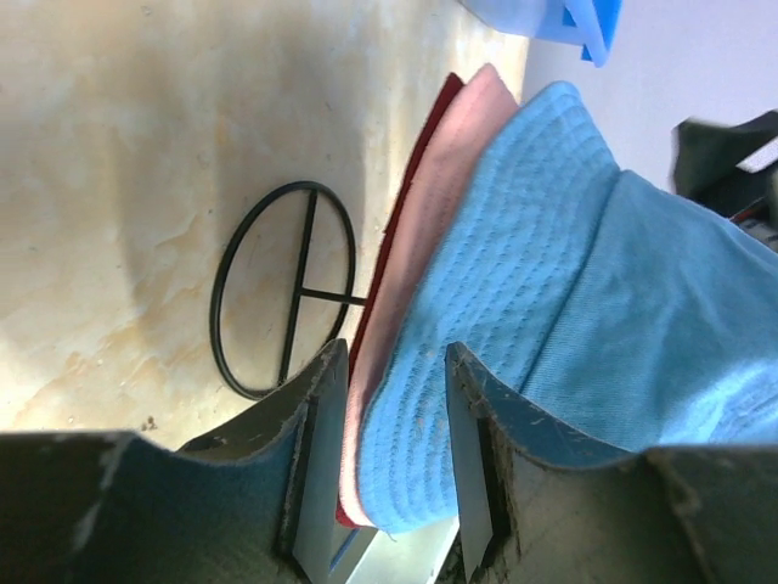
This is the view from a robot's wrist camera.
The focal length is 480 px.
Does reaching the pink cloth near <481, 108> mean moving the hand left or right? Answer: right
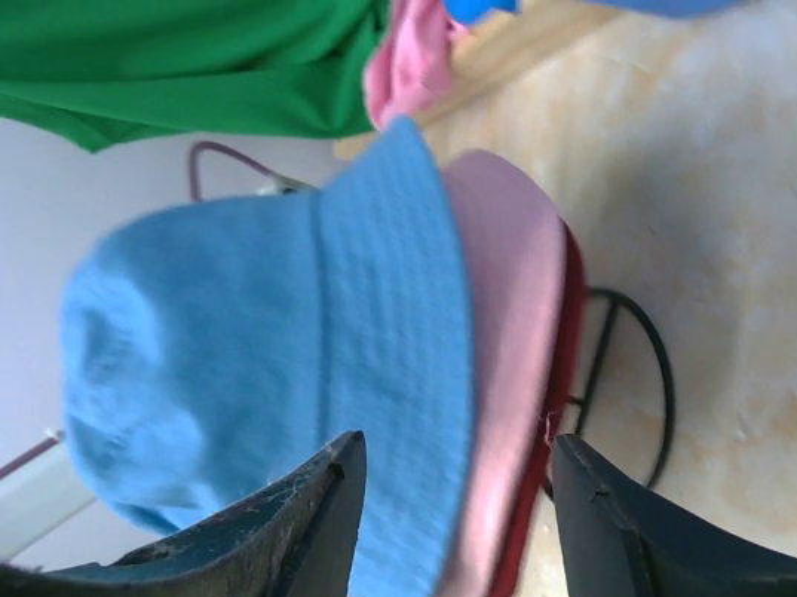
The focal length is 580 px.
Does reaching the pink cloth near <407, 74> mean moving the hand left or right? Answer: left
